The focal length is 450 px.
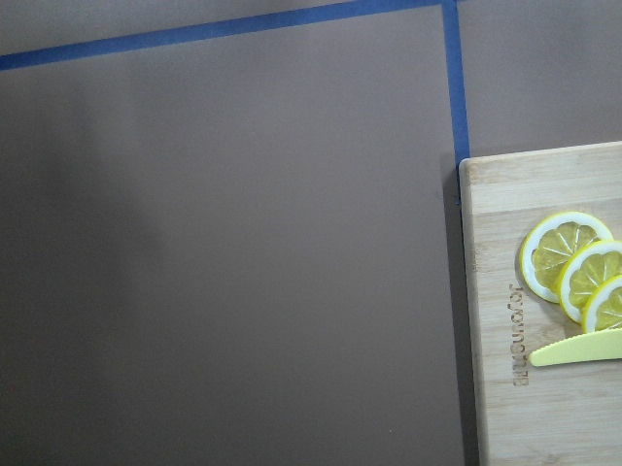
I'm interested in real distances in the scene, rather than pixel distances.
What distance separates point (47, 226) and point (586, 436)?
1.291ft

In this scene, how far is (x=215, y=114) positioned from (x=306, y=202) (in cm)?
8.5

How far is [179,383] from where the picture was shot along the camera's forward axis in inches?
12.68

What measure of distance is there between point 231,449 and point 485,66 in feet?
1.036

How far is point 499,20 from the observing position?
0.289 metres

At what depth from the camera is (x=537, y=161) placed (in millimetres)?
283

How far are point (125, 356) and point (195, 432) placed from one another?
0.074m

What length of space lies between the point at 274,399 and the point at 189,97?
0.217 m

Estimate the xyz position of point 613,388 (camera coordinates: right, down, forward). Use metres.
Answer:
(0.198, 0.101, 0.295)

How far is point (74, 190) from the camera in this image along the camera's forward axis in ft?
1.023

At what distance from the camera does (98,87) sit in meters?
0.305

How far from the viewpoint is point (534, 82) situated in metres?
0.292

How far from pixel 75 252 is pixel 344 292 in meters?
0.190

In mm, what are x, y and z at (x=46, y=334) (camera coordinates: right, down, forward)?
(-190, 71, 322)

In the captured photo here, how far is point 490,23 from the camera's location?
0.950 feet

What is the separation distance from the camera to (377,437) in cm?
32.0

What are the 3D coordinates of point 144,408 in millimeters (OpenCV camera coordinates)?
(-120, 124, 325)

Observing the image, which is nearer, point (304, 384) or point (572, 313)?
point (572, 313)

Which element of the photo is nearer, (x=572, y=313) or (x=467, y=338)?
(x=572, y=313)

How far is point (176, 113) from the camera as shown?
0.304 meters
